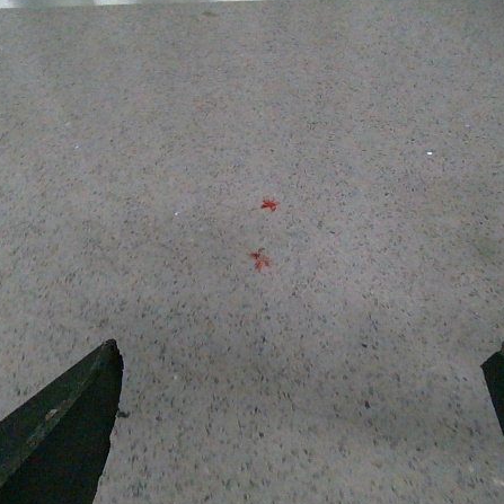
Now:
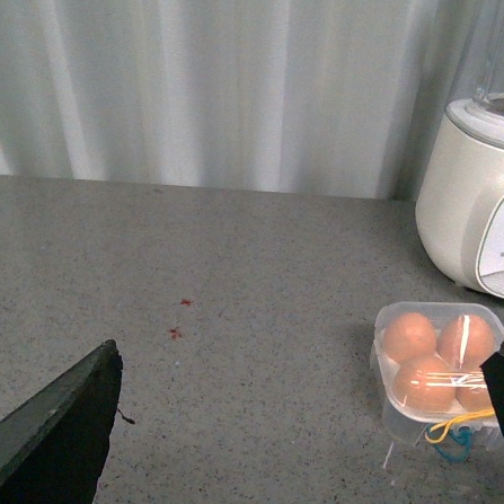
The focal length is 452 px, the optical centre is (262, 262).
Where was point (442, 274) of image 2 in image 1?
out of view
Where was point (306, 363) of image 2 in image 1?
[456, 308]
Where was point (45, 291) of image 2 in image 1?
[79, 196]
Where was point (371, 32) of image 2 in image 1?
out of view
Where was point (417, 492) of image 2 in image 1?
out of view
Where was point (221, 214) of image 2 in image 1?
[303, 46]
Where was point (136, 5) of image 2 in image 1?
out of view
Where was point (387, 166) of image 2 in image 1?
out of view
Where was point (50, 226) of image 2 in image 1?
[73, 87]
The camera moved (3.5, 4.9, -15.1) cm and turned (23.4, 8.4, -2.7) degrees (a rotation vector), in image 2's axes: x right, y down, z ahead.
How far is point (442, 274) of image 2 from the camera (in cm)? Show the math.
Match in image 1: out of view, so can't triangulate
Depth by eye ≈ 53.0 cm
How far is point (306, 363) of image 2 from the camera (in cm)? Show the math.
Match in image 1: (456, 308)
Lens distortion: small
Without the rotation = (456, 308) rotated by (-23.4, -8.4, 2.7) degrees = (395, 515)
Parallax in y = 515 − 363 = 152 px
Pixels from centre = 515 − 262 = 253 px
Depth = (focal length × move down − pixels from centre × move ahead) ÷ parallax = (452 × 4.9 − 253 × (-15.1)) ÷ 152 = (2214.8 − (-3820.3)) ÷ 152 = 6035.1 ÷ 152 = 39.7 cm
